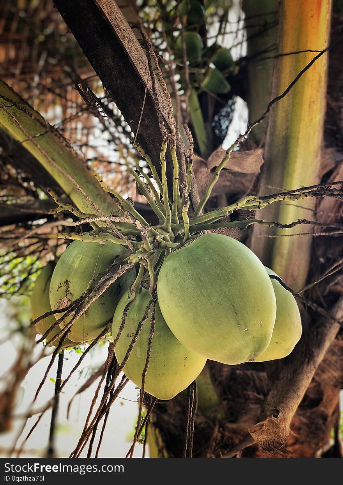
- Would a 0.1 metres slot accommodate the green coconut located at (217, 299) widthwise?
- No
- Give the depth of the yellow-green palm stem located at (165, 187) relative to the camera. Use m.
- 1.030 metres
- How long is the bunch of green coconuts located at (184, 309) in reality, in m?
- 0.470 metres
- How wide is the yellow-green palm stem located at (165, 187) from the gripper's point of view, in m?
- 0.009 metres
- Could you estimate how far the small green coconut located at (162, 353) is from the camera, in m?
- 1.045 metres
